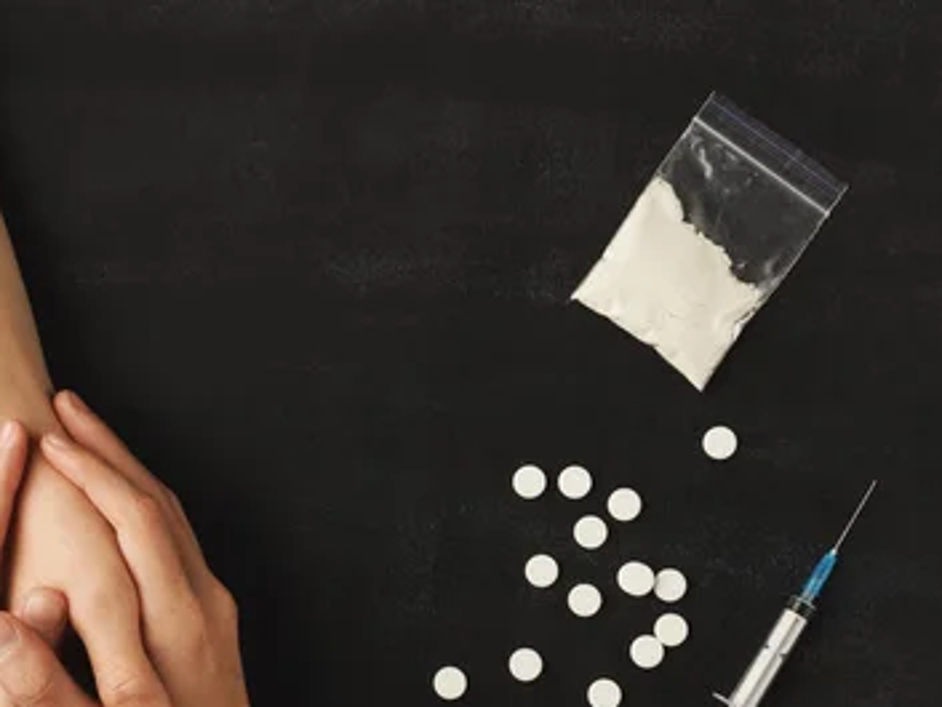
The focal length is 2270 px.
1. check: width of the clear plastic bag located at (711, 238) < 2.7 cm?
no
2. Figure out the length of the clear plastic bag located at (711, 238).
9.2 cm
